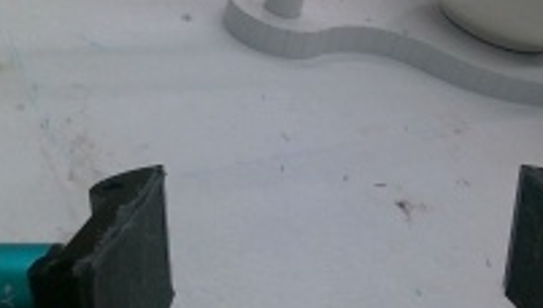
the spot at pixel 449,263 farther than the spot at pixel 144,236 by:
0.12 metres
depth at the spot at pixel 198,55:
0.29 metres
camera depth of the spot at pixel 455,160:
0.27 metres
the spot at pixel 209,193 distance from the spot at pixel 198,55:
0.10 metres
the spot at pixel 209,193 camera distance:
0.21 metres
